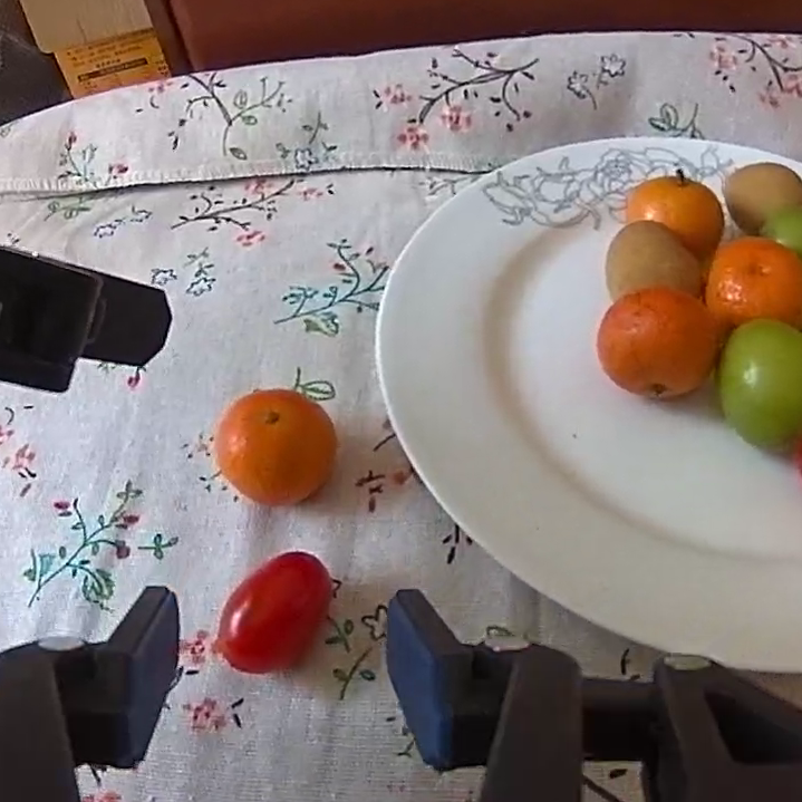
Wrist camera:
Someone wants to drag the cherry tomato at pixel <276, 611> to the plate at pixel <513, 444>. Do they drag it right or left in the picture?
right
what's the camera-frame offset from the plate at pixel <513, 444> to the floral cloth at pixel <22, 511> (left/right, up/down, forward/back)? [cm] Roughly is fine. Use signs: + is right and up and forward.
-13, -2, +4
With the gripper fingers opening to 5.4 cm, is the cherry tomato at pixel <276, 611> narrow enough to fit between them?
Yes.
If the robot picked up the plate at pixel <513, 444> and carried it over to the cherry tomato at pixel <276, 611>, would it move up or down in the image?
down
